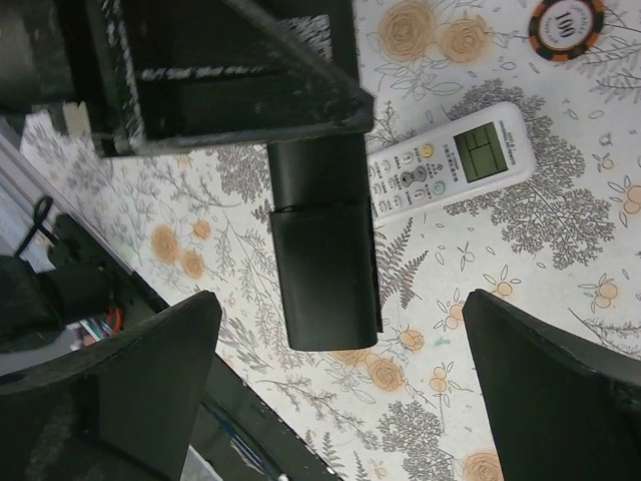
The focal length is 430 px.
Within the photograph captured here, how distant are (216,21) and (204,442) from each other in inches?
17.22

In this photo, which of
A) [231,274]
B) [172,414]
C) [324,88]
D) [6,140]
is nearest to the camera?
[172,414]

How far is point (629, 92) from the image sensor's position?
0.235 m

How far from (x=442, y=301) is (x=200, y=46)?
0.769 feet

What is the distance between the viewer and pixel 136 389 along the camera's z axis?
3.67 inches

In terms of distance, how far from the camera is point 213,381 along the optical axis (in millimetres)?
446

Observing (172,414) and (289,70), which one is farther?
(289,70)

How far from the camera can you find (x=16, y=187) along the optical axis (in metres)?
0.566

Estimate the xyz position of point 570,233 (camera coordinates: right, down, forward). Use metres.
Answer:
(0.156, -0.004, 0.261)

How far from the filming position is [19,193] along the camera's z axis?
0.565 m

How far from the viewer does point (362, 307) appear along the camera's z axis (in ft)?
0.590

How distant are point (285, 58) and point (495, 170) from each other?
0.164 metres

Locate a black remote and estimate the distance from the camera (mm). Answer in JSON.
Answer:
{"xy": [326, 261], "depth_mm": 176}

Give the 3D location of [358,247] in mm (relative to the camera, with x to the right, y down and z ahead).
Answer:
(15, 3, 175)

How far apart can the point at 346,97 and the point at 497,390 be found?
0.350ft

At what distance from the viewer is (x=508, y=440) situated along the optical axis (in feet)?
0.354

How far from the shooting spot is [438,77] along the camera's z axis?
0.286 metres

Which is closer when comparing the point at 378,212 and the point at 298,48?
the point at 298,48
